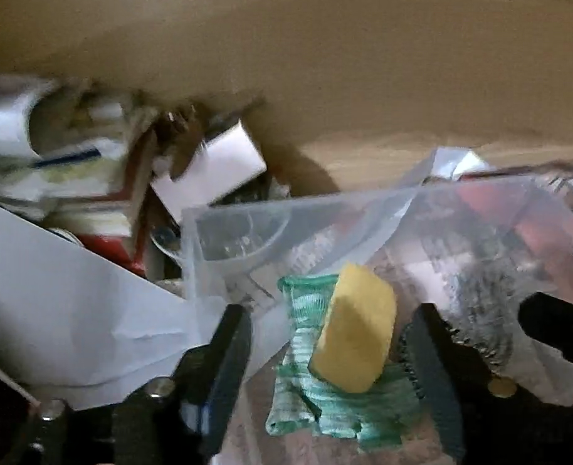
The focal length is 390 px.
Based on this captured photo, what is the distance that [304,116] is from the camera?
303mm

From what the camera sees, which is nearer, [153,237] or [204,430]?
[204,430]

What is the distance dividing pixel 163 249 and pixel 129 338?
6.4 centimetres

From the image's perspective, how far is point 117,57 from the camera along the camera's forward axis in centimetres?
24.5

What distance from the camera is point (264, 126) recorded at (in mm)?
304

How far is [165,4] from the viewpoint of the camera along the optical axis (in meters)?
0.226

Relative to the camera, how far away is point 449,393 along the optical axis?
0.254 feet

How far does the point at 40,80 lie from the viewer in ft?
0.614

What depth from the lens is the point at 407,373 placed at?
201 mm

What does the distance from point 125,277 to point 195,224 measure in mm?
66

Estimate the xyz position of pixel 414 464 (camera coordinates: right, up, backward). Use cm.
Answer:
(6.6, -12.9, -17.6)

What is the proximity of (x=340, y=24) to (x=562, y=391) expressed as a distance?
0.306 meters

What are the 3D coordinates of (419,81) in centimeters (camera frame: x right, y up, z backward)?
(11.0, 12.7, -29.2)

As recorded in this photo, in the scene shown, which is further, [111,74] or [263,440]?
[111,74]

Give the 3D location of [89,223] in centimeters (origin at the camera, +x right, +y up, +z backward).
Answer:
(-11.7, 0.4, -20.7)

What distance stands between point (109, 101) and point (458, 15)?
10.77 inches

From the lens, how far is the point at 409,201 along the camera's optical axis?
0.238 m

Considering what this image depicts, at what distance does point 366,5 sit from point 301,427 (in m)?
0.277

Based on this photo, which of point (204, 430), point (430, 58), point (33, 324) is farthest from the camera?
point (430, 58)

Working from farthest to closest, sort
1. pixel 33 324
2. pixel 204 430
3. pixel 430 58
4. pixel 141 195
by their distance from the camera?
pixel 430 58 > pixel 141 195 > pixel 33 324 > pixel 204 430

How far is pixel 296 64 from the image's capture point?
0.893 feet

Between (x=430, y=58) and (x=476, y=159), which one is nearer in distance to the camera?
(x=430, y=58)

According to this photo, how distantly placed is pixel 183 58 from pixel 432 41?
0.195m
